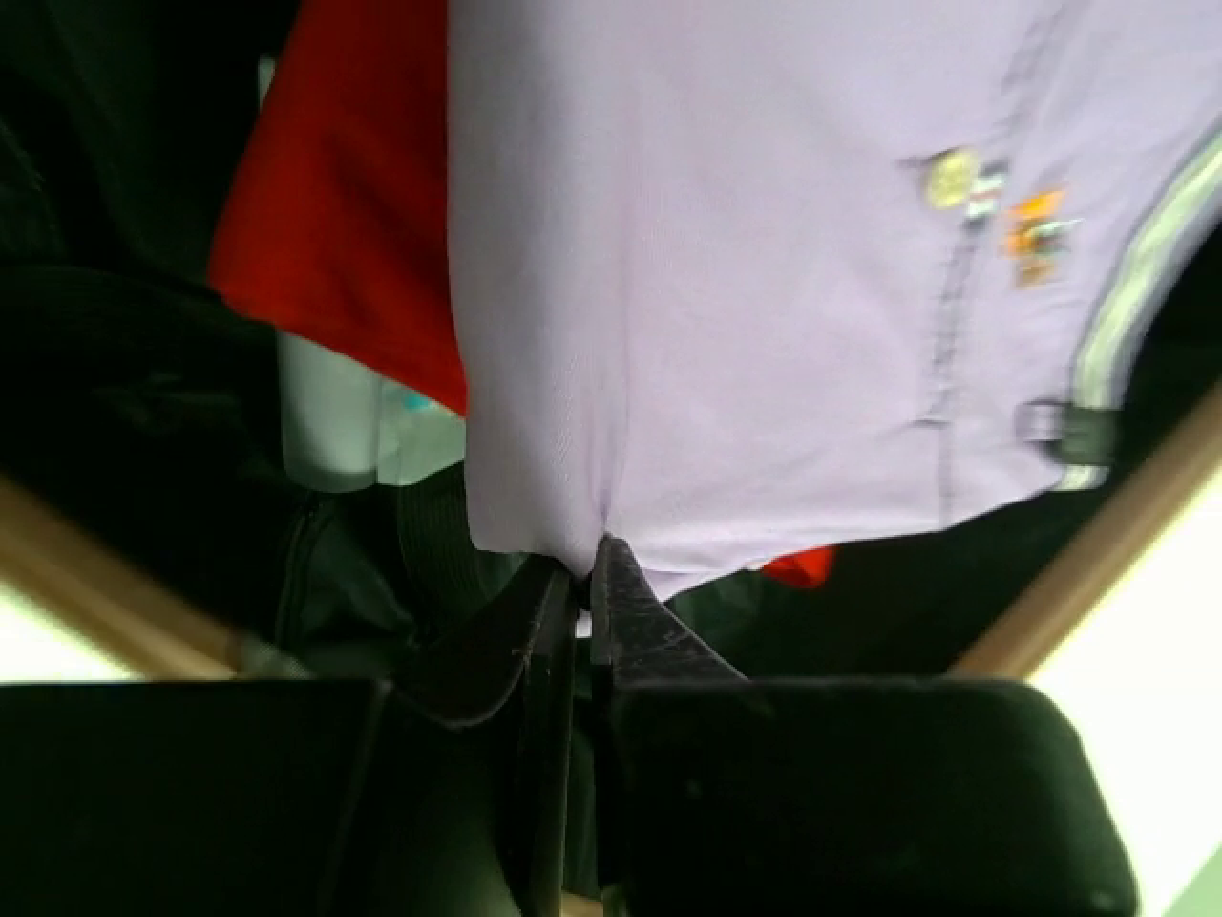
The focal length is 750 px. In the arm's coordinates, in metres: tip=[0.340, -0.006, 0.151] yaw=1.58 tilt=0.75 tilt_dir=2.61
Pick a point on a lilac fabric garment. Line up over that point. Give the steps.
Lilac fabric garment: at (764, 289)
Spot straight below the gripper: (457, 443)
Offset right in the picture ~ 0.085 m
Offset up in the picture ~ 0.047 m
Picture right, in the arm's axes = (cos(yaw), sin(yaw)) = (cos(1.58), sin(1.58)) = (-0.009, 1.000)
Picture up, in the arm's axes = (-sin(yaw), cos(yaw)) = (-1.000, -0.009)
Move = offset right * picture right + offset up * picture up = 0.085 * (-0.009, 1.000) + 0.047 * (-1.000, -0.009) = (-0.048, 0.085) m
Target = tip + move = (0.340, -0.006) + (-0.048, 0.085) = (0.292, 0.079) m
Length of the move = sqrt((-0.048)**2 + 0.085**2) = 0.098 m
Lined up to begin with (within 0.02 m)? 0.098 >= 0.02, so no
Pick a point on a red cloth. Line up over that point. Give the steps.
Red cloth: at (325, 211)
Spot straight below the gripper: (457, 443)
Offset right in the picture ~ -0.039 m
Offset up in the picture ~ 0.066 m
Picture right, in the arm's axes = (cos(yaw), sin(yaw)) = (cos(1.58), sin(1.58)) = (-0.009, 1.000)
Picture up, in the arm's axes = (-sin(yaw), cos(yaw)) = (-1.000, -0.009)
Move = offset right * picture right + offset up * picture up = -0.039 * (-0.009, 1.000) + 0.066 * (-1.000, -0.009) = (-0.066, -0.040) m
Target = tip + move = (0.340, -0.006) + (-0.066, -0.040) = (0.274, -0.046) m
Length of the move = sqrt((-0.066)**2 + (-0.040)**2) = 0.077 m
Lined up to begin with (within 0.02 m)? 0.077 >= 0.02, so no
